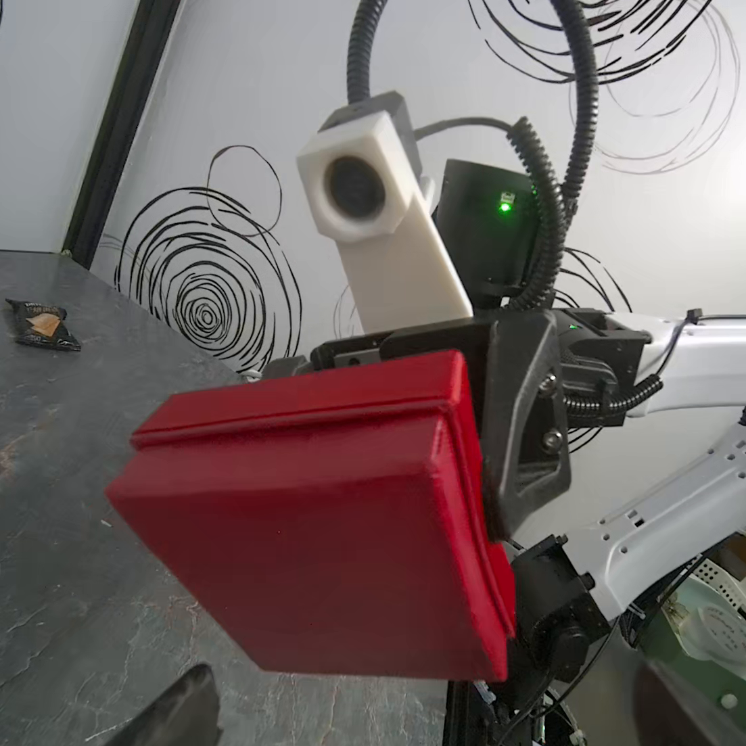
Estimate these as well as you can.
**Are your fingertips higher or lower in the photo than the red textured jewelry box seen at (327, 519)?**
lower

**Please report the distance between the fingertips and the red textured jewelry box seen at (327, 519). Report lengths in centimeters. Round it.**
4 cm

